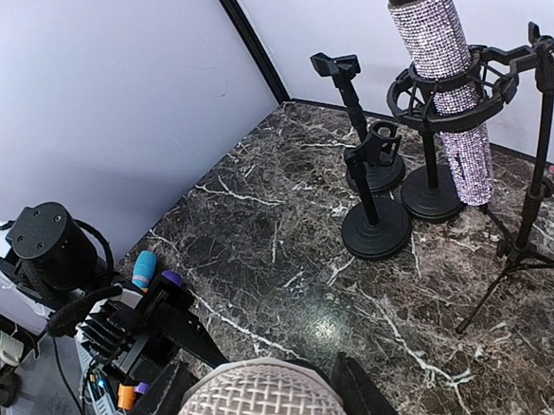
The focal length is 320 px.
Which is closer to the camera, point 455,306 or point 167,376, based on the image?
point 167,376

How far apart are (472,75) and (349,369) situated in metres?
0.18

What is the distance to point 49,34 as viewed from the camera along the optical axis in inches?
19.81

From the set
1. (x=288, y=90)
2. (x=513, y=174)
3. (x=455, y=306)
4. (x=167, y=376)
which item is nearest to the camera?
(x=167, y=376)

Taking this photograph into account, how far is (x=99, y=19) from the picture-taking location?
0.56 metres

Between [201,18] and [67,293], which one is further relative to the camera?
[201,18]

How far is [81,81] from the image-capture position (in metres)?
0.59

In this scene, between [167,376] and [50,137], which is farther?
[50,137]

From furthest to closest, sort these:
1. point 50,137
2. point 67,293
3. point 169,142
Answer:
point 169,142
point 50,137
point 67,293

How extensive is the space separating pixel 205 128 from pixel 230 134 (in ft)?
0.27

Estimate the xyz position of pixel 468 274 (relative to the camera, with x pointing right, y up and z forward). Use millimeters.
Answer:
(258, -88, 379)

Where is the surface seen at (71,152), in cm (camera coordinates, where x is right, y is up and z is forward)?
(-46.4, 12.7, 62.7)

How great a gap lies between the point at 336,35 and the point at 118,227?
0.68 m

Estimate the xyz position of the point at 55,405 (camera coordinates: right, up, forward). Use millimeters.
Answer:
(-484, -440, 505)

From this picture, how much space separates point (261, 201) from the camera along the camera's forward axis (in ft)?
2.14

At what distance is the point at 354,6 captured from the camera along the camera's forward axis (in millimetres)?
509

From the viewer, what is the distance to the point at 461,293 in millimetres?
368

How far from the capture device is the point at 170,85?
2.390 ft

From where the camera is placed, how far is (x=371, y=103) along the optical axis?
2.264 feet

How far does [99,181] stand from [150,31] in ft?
1.24

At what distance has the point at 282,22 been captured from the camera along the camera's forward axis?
682mm

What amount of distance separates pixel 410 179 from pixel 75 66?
70.9 centimetres

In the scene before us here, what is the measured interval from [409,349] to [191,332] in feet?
0.89
